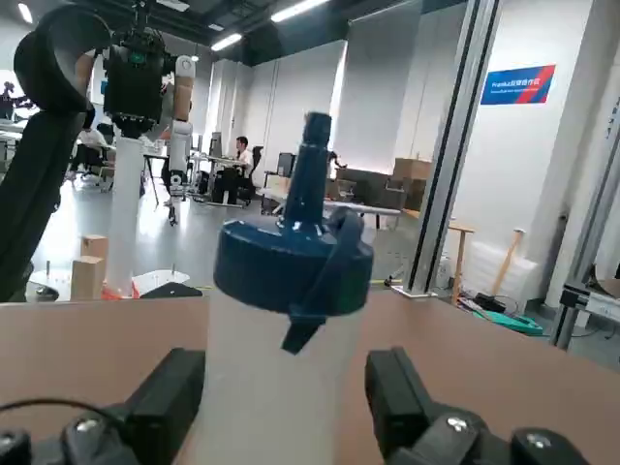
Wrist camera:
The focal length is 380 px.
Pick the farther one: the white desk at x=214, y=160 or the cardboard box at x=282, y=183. The white desk, it's more distant.
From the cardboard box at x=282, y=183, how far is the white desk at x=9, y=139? Roughly 3092 millimeters in a straight line.
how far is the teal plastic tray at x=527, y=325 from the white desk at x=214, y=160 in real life Roughly 4937 millimeters in a straight line.
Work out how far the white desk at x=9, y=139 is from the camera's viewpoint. It's about 3622 millimeters away.
